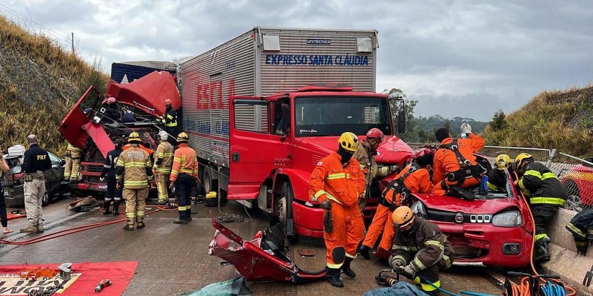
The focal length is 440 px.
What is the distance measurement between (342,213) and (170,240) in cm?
330

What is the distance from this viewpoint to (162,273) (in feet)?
17.7

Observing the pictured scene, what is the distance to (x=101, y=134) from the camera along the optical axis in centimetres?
1085

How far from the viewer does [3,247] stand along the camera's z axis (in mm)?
6711

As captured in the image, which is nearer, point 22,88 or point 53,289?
point 53,289

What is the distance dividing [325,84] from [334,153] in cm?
351

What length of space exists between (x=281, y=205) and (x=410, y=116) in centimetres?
1908

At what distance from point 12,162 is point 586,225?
1106 centimetres

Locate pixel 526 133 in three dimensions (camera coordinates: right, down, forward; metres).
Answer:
(9.10, -0.57, 17.55)

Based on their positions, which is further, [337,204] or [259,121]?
[259,121]

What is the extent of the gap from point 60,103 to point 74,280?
1722 cm

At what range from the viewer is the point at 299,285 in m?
5.03

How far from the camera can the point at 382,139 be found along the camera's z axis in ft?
22.0

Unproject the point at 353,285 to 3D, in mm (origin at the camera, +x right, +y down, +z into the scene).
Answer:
(645, 1574, 5070)

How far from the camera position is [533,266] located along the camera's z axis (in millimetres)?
5184

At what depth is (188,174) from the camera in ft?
27.6

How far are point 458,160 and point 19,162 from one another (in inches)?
374

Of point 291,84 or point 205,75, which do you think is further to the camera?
point 205,75

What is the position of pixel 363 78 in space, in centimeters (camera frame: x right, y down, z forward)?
(130, -136, 862)

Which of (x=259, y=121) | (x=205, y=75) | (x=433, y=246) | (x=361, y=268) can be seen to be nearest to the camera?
(x=433, y=246)

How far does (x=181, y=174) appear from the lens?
8.37 meters

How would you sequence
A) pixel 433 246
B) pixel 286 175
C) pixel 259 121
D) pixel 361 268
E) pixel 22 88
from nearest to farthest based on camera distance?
pixel 433 246
pixel 361 268
pixel 286 175
pixel 259 121
pixel 22 88

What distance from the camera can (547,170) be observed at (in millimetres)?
6016
